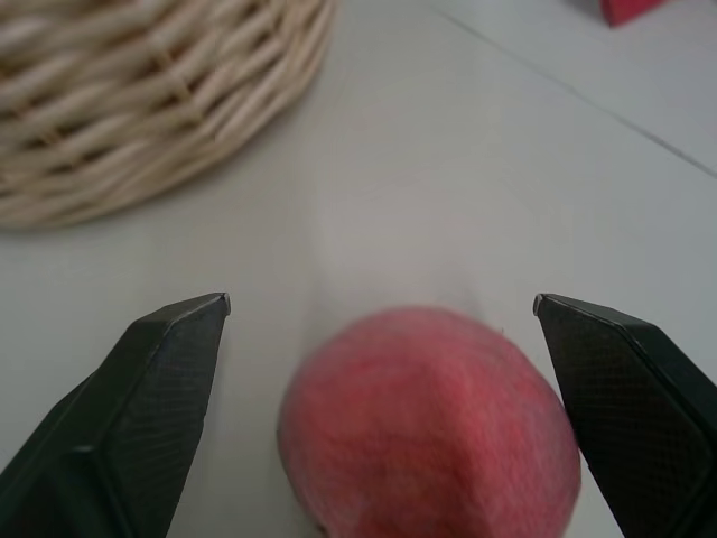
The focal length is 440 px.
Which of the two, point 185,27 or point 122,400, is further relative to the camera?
point 185,27

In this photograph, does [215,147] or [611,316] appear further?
[215,147]

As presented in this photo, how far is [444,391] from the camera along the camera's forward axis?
0.235ft

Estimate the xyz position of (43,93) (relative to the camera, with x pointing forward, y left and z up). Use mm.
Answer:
(98, 69, 39)

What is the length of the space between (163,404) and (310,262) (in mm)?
77

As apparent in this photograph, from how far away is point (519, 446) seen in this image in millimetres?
70

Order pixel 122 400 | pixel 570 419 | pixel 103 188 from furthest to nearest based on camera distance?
pixel 103 188
pixel 570 419
pixel 122 400

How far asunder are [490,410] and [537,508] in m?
0.016

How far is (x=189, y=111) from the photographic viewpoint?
0.378ft

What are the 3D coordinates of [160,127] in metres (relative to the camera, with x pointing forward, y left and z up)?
(0.117, 0.051, 0.038)

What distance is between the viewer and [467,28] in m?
0.207

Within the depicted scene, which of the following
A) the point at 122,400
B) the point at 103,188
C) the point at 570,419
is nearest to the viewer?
the point at 122,400

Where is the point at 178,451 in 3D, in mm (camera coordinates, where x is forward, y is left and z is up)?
(72, 29, -30)

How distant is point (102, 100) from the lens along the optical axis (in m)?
0.104

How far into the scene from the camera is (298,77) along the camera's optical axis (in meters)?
0.141

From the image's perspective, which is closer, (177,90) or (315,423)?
(315,423)

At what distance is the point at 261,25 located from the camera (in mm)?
114

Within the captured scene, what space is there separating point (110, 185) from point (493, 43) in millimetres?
175

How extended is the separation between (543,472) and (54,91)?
12.4cm

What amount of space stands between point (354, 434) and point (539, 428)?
31 millimetres

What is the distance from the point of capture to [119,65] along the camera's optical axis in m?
0.098

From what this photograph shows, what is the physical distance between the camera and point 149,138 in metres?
0.119
